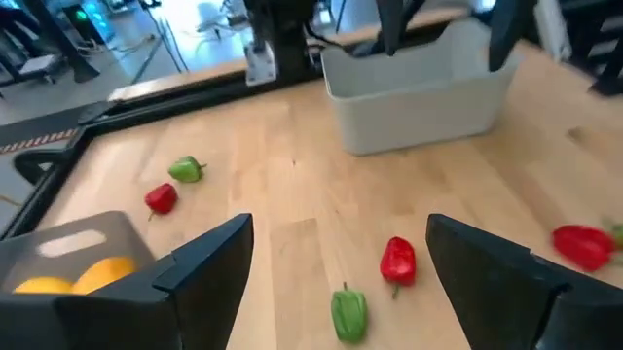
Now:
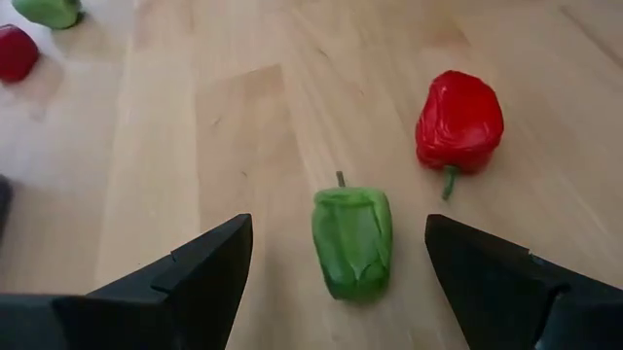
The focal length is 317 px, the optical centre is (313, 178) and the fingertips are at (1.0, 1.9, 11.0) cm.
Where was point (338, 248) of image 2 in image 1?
[342, 318]
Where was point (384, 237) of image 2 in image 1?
[362, 314]
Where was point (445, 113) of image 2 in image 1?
[392, 257]
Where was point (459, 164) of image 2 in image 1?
[400, 281]
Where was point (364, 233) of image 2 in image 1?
[353, 312]
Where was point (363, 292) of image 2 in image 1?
[351, 338]
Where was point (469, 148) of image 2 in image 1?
[402, 274]
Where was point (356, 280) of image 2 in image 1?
[349, 333]
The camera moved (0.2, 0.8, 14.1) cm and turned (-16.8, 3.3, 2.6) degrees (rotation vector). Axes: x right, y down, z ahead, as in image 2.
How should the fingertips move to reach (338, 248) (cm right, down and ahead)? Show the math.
Match in image 1: (342, 318)
Lens distortion: small
Without the rotation = (342, 318) rotated by (16.8, -3.3, -2.6) degrees = (326, 216)
Disparity in y = 216 − 248 = -32 px
Pixels from centre = 216 − 178 = 38 px
Depth = (focal length × move down − pixels from centre × move ahead) / disparity = (317 × 0.8 − 38 × 14.1) / (-32) = (253.6 − 535.8) / (-32) = -282.2 / (-32) = 8.8 cm
Right of the camera = (x − centre x) × depth / focal length = (338 − 313) × 8.8 / 317 = 0.7 cm
Down from the camera = (y − centre y) × depth / focal length = (248 − 178) × 8.8 / 317 = 1.9 cm
From the fingertips = (right, down, depth) − fingertips = (0.7, 1.9, 8.8) − (1.0, 1.9, 11.0) = (-0.3, 0.0, -2.2) cm
Is that point where the fingertips would close? yes
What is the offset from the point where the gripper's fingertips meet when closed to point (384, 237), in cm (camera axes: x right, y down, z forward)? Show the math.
Match in image 1: (362, 314)
Lens distortion: small
Without the rotation = (362, 314) rotated by (16.8, -3.3, -2.6) degrees = (344, 211)
Disparity in x = 344 − 384 = -40 px
Pixels from centre = 344 − 313 = 31 px
Depth = (focal length × move right − pixels from centre × move ahead) / disparity = (317 × 0.2 − 31 × 14.1) / (-40) = (63.4 − 437.1) / (-40) = -373.7 / (-40) = 9.3 cm
Right of the camera = (x − centre x) × depth / focal length = (384 − 313) × 9.3 / 317 = 2.1 cm
Down from the camera = (y − centre y) × depth / focal length = (237 − 178) × 9.3 / 317 = 1.7 cm
From the fingertips = (right, down, depth) − fingertips = (2.1, 1.7, 9.3) − (1.0, 1.9, 11.0) = (1.1, -0.2, -1.7) cm
Is that point where the fingertips would close? yes
